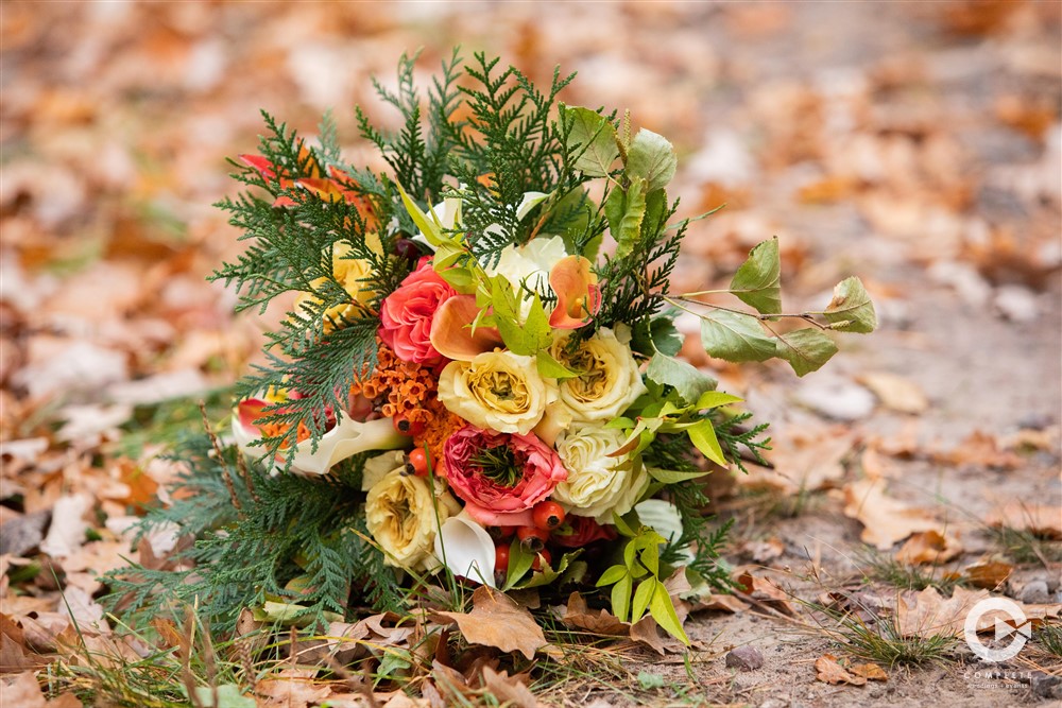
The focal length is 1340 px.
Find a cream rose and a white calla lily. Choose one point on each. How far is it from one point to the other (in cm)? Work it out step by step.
Cream rose: pixel (496, 392), depth: about 74.8 cm
White calla lily: pixel (328, 443), depth: about 77.0 cm
Offset in the image plane: about 10.2 cm
Depth offset = 77.0 - 74.8 = 2.2 cm
Total distance = sqrt(offset in the image plane^2 + depth offset^2) = sqrt(10.2^2 + 2.2^2) = 10.4 cm
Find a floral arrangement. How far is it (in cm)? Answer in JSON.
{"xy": [486, 362], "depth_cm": 74.6}
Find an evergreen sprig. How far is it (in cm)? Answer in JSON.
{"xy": [258, 545], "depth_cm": 79.8}
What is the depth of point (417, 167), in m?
0.854
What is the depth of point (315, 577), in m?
0.780
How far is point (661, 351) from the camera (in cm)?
77.7
